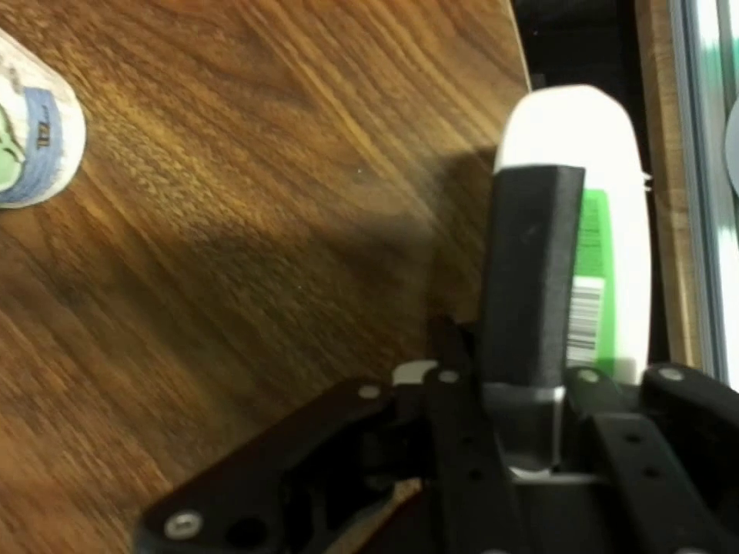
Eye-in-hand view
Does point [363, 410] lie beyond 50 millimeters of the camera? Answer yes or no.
Yes
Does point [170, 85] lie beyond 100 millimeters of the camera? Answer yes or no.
Yes
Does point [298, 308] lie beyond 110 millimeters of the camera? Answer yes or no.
Yes
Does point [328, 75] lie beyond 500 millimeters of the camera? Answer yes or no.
No
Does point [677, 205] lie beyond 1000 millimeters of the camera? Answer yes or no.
No
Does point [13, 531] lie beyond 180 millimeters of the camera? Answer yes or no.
Yes
